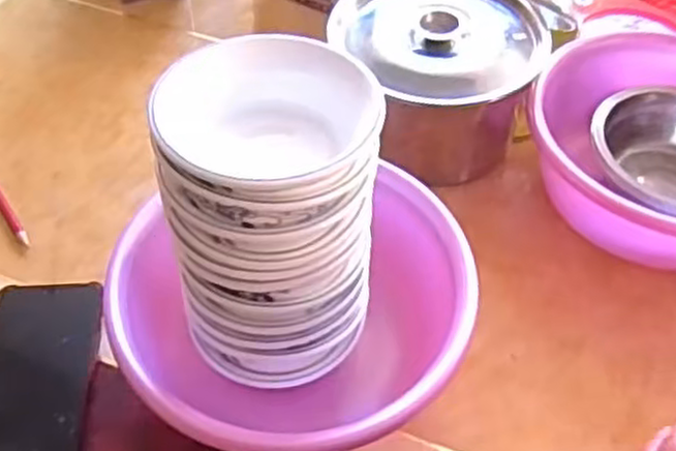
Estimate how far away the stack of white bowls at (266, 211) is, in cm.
44.1
